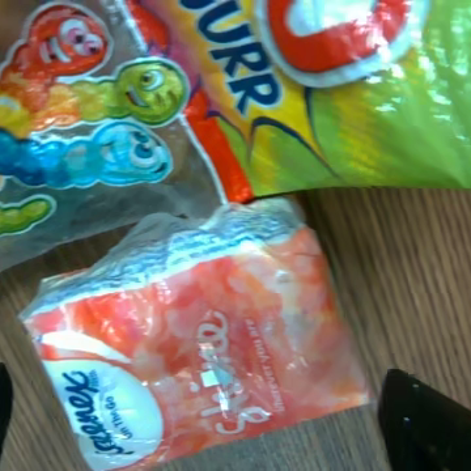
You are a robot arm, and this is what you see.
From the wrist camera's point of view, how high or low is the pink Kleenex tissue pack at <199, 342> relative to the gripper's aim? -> Up: 0.4 inches
